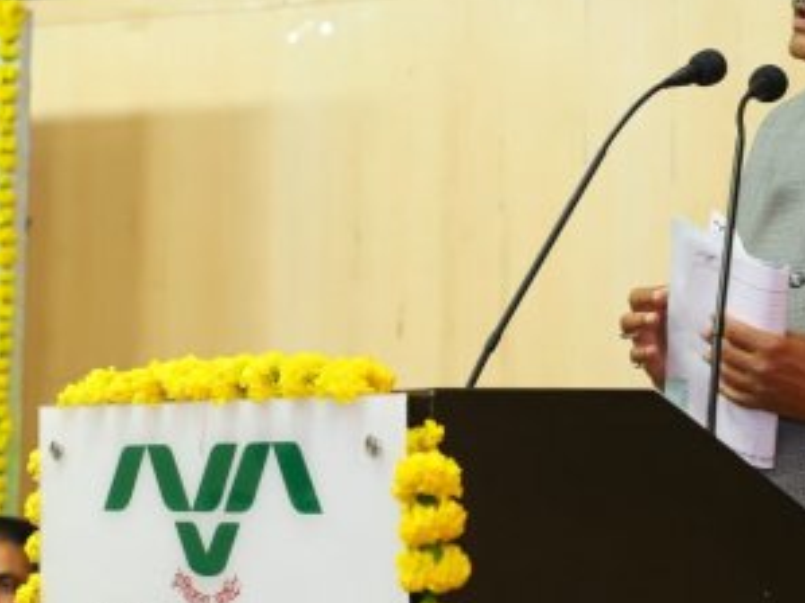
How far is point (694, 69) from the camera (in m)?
2.461
